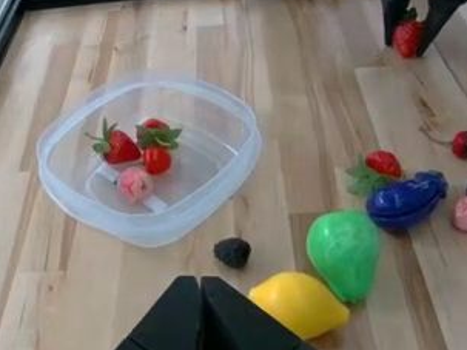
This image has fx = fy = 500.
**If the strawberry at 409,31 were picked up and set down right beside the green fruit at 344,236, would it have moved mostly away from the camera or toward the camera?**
Toward the camera.

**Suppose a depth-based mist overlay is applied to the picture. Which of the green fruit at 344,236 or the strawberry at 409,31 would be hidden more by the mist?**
The strawberry.

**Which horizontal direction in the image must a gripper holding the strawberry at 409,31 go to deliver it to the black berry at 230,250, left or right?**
Left.

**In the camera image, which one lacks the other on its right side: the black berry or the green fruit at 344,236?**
The green fruit.

